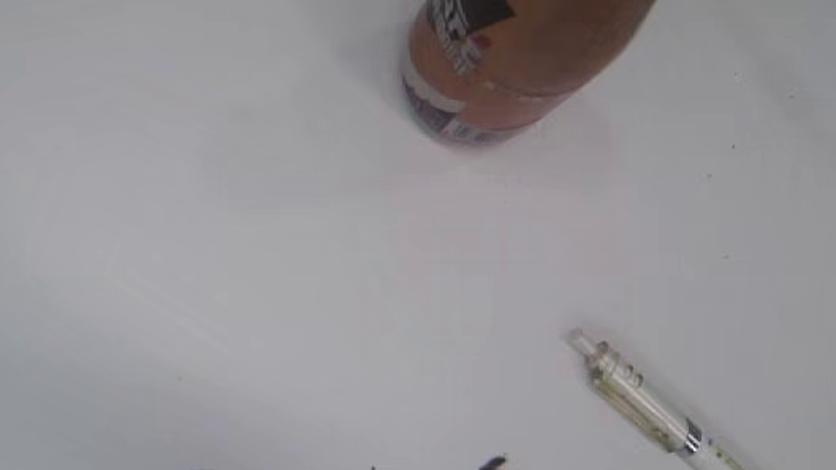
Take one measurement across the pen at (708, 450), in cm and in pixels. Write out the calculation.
True size ≈ 1.4 cm
Opposite edges: (693, 469), (718, 440)
Size in the image = √((718 − 693)² + (469 − 440)²) = 38 px
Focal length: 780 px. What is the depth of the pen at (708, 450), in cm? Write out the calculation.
Depth = focal length × true size / size in the image = 780 × 1.4 / 38 = 28.7 cm
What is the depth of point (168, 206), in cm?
27.4
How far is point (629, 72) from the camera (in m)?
0.308
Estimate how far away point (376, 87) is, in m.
0.290
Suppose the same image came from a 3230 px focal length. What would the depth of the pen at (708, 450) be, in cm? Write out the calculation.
Depth = focal length × true size / size in the image = 3230 × 1.4 / 38 = 119.0 cm
